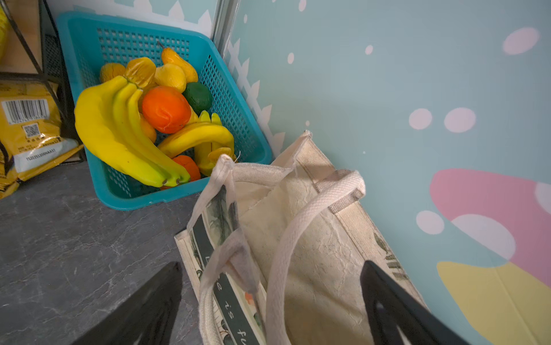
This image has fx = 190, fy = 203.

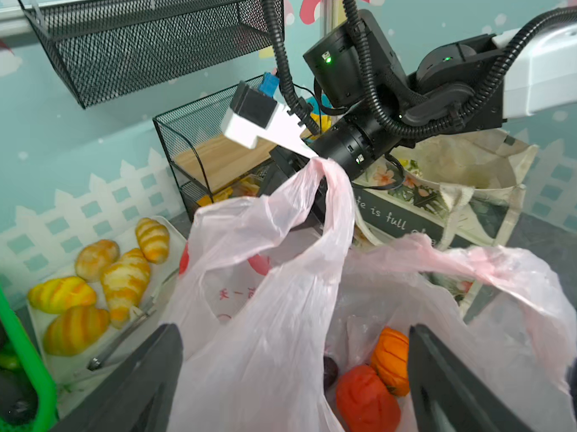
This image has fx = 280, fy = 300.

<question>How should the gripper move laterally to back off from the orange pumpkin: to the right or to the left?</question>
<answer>left</answer>
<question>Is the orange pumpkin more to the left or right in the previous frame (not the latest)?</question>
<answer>left</answer>
